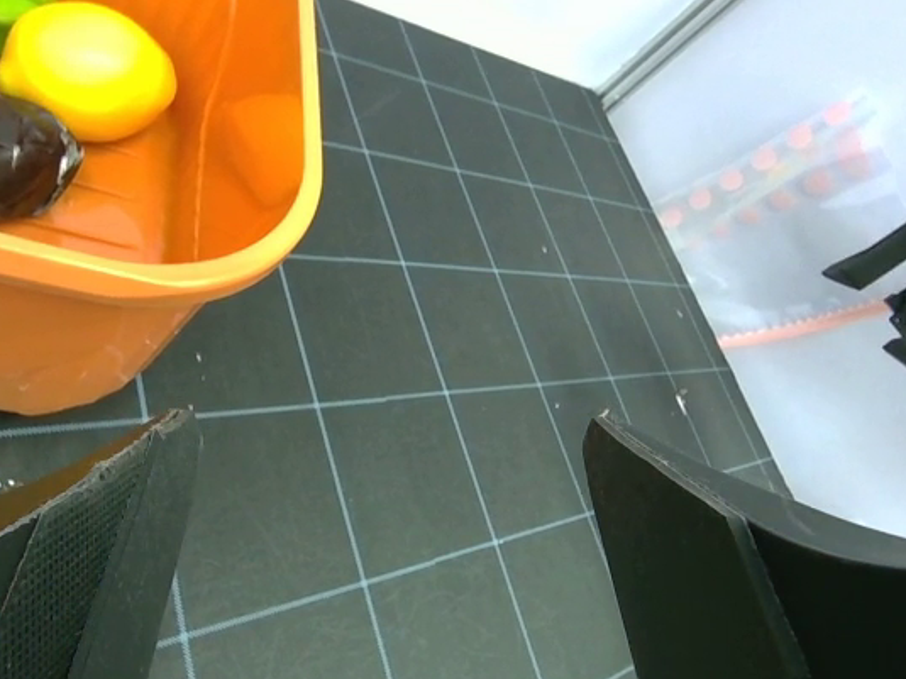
Question: which way from the orange basket seen at (34, 315) is the gripper in the image, left or right?
Answer: right

Question: can you tell me if the food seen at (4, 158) is down or up from the orange basket seen at (34, 315) in the picture?
Answer: up

Question: Is the food horizontally offset to the right of the gripper? (yes/no)
Answer: no

Question: Would the fingertips undershoot the orange basket seen at (34, 315) if the gripper advanced 1 inch? (yes/no)
Answer: yes

Question: If the gripper travels 10 inches the way it's pointing, do its fingertips pass the point level with the food? (yes/no)
Answer: yes

